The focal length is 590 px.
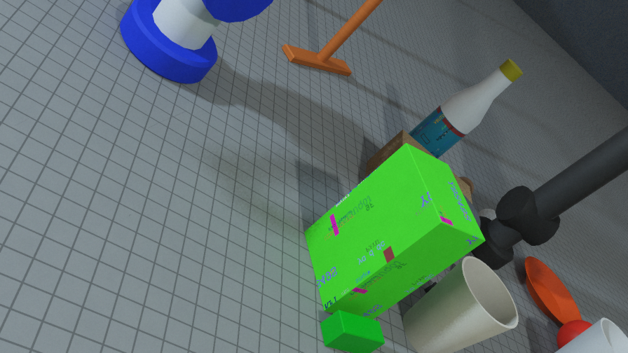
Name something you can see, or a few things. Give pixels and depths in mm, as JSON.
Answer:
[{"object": "block", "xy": [352, 333], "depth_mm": 547}, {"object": "cup", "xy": [460, 311], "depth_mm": 606}, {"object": "bottle", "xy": [462, 111], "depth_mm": 851}, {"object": "box", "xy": [391, 234], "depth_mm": 549}]

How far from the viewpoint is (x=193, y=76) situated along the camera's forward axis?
0.667 meters

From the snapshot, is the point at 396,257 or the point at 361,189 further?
the point at 361,189

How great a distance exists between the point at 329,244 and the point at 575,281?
757mm

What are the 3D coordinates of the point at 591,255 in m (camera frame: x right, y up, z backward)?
(0.640, -0.182, -1.351)

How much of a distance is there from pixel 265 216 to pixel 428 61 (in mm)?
967

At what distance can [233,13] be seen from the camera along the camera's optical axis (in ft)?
2.055

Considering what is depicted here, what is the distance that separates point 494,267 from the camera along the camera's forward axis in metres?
0.915

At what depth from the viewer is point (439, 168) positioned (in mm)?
586

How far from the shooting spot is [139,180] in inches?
20.85

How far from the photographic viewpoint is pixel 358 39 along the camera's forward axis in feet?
3.953

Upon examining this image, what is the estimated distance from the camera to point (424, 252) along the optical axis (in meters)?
0.542

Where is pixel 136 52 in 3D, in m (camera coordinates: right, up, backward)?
(-0.193, 0.135, -0.637)

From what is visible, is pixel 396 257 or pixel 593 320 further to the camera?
pixel 593 320

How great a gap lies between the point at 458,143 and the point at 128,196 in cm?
85.0

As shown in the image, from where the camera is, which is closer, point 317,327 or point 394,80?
point 317,327

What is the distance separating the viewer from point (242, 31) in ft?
2.831

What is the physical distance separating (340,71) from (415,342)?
0.513m
